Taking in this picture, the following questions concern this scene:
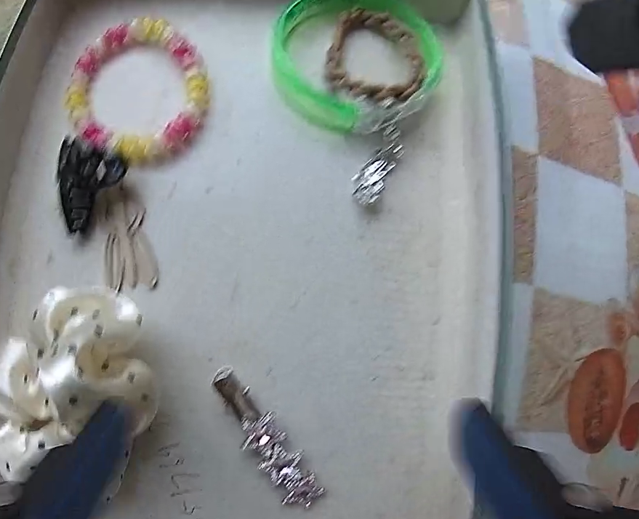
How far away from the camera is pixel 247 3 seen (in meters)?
0.194

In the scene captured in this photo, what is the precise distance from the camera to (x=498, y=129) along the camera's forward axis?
16.5 centimetres

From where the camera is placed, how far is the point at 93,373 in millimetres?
116

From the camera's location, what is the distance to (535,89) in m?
0.213

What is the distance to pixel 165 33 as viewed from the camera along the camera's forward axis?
17.7 cm

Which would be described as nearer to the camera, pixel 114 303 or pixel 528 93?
pixel 114 303

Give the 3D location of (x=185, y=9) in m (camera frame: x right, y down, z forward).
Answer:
(-0.064, -0.124, 0.189)

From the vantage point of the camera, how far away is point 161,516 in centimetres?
15.2

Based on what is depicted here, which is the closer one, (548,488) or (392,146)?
(548,488)

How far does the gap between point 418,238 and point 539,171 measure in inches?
3.16

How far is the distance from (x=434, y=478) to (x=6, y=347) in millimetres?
179

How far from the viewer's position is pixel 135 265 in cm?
16.6

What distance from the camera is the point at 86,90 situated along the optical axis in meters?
0.176

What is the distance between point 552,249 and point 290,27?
161 mm

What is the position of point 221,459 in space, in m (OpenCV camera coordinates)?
(-0.037, 0.077, 0.159)

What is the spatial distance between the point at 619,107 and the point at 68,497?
315mm

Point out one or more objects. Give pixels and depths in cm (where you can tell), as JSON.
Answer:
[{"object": "beaded bracelet", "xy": [137, 103]}, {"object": "silver charm", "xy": [375, 168], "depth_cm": 18.6}, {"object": "star hair clip", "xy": [269, 451], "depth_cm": 16.1}, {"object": "green bangle", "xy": [308, 81]}, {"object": "brown braided band", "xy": [375, 63]}, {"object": "dotted cream scrunchie", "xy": [62, 365], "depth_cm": 10.2}]

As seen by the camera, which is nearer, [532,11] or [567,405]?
[567,405]
